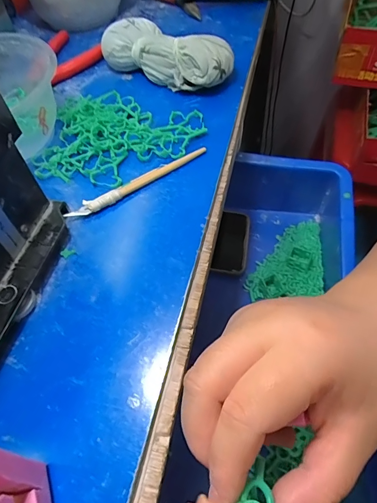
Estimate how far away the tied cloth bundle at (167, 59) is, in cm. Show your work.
Edges: (101, 38), (232, 71)
Physical size ≈ 13.1 cm
Apparent size = √((232 - 101)² + (71 - 38)²) = 135 px
Focal length ≈ 360 px
Depth = focal length · physical size / apparent size = 360 · 13.1 / 135 = 34.9 cm
